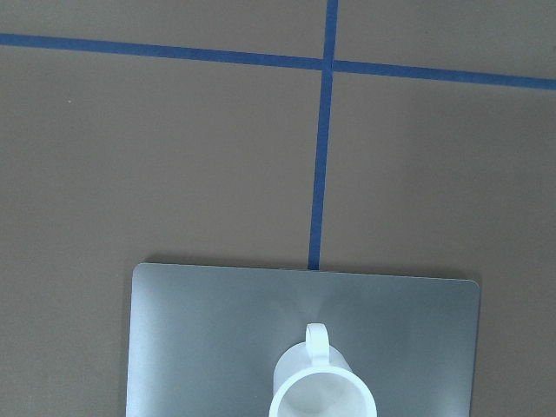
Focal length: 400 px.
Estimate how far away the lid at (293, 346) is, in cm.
35.3
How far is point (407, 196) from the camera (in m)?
0.366
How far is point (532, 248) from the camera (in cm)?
37.2
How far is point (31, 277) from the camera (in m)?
0.355
